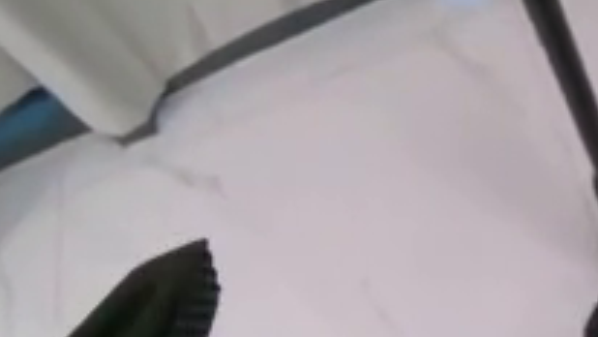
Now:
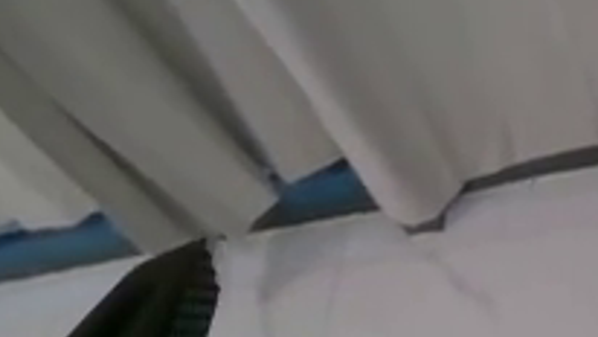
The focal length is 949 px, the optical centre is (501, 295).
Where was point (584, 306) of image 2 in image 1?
[310, 164]
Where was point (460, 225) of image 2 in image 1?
[173, 125]
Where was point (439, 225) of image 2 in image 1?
[152, 128]
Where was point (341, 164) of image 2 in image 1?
[35, 91]
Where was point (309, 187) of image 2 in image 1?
[3, 125]
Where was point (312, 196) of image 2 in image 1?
[8, 133]
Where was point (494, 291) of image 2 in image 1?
[222, 175]
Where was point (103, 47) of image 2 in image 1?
out of view
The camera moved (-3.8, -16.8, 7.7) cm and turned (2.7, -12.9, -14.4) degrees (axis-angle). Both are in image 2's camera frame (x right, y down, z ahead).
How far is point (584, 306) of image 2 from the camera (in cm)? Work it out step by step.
Same point in image 1: (310, 164)
Lens distortion: small
With the camera's turn undone = (310, 164) rotated by (-2.7, 12.9, 14.4) degrees = (557, 195)
Shift in y = 195 - 306 = -111 px
Pixels from centre = 195 - 295 = -100 px
Depth = (focal length · move down - pixels from centre · move ahead) / shift = (949 · (-16.8) - (-100) · 7.7) / (-111) = (-15943.2 - (-770)) / (-111) = -15173.2 / (-111) = 136.7 cm
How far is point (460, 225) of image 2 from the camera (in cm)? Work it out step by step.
Same point in image 1: (173, 125)
Lens distortion: small
With the camera's turn undone = (173, 125) rotated by (-2.7, 12.9, 14.4) degrees = (442, 131)
Shift in y = 131 - 225 = -94 px
Pixels from centre = 131 - 295 = -164 px
Depth = (focal length · move down - pixels from centre · move ahead) / shift = (949 · (-16.8) - (-164) · 7.7) / (-94) = (-15943.2 - (-1262.8)) / (-94) = -14680.4 / (-94) = 156.2 cm
